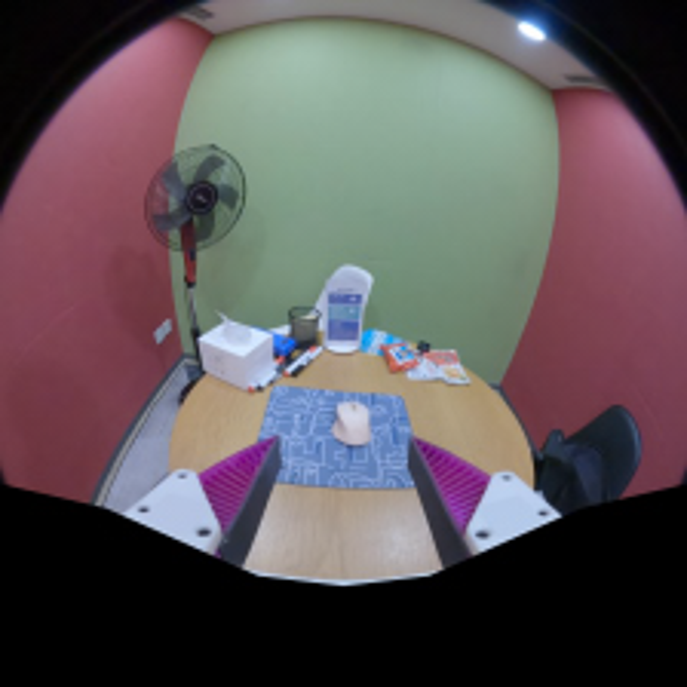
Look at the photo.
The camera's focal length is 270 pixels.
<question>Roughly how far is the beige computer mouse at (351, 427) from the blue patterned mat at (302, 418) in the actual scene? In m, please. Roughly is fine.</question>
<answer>roughly 0.11 metres</answer>
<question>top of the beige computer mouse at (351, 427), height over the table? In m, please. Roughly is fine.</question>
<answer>roughly 0.04 metres</answer>
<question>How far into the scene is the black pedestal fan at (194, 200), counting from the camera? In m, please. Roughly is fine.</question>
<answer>roughly 0.77 metres</answer>
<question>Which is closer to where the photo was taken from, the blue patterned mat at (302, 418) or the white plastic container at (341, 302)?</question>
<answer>the blue patterned mat</answer>
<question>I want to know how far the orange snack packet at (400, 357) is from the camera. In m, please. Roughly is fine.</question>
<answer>roughly 0.73 metres</answer>
